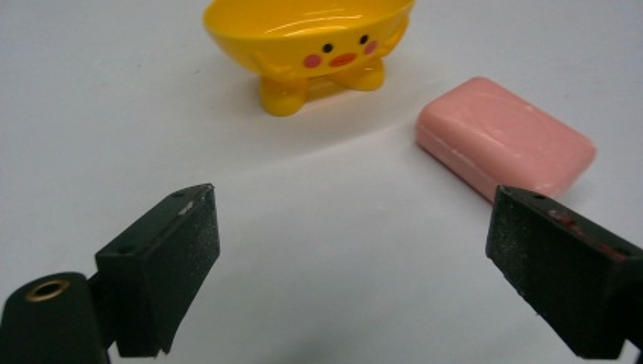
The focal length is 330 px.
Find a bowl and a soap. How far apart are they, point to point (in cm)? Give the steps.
Bowl: pixel (307, 41), depth ≈ 16.3 cm
Soap: pixel (504, 138), depth ≈ 16.1 cm
Offset in the image plane ≈ 10.8 cm
Depth offset = 16.3 − 16.1 = 0.2 cm
Straight-line distance = √(offset in the image plane² + depth offset²) = √(10.8² + 0.2²) = 10.8 cm
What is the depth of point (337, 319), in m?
0.141
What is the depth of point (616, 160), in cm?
19.1
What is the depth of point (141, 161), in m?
0.189
